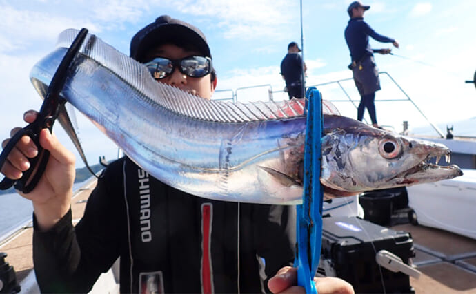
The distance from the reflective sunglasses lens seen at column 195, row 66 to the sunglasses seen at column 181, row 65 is 2.8 cm.
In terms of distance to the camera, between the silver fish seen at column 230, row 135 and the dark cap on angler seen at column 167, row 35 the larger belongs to the dark cap on angler.
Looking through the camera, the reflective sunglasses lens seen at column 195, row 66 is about 73.1 cm away.
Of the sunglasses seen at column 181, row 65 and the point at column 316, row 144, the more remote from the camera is the sunglasses seen at column 181, row 65.
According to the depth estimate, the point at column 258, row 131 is 41.8 cm from the camera.
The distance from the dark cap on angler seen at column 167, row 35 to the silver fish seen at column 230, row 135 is 41.1 cm.
